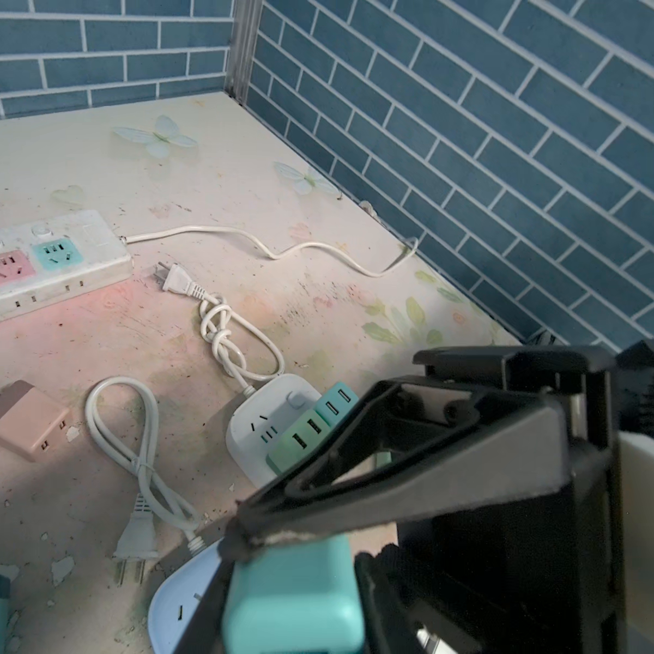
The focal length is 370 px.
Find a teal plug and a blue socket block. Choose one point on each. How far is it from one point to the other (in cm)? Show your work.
Teal plug: at (293, 600), depth ≈ 7.2 cm
Blue socket block: at (56, 253), depth ≈ 34.4 cm
Gap in the image plane ≈ 26.0 cm
Depth gap = 34.4 - 7.2 = 27.2 cm
Distance = √(gap in the image plane² + depth gap²) = √(26.0² + 27.2²) = 37.6 cm
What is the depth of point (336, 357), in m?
0.433
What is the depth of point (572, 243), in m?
0.545
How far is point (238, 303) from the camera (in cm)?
42.5
